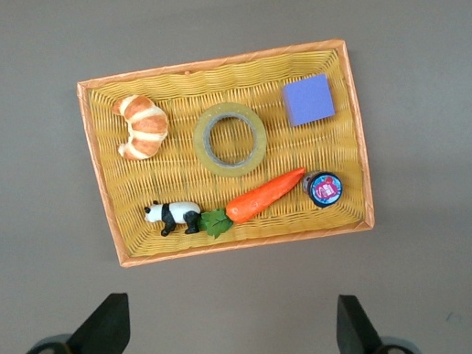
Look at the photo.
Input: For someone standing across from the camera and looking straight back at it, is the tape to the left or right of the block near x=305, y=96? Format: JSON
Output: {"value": "right"}
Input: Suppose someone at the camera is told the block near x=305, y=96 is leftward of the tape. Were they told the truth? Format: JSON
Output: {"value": "no"}
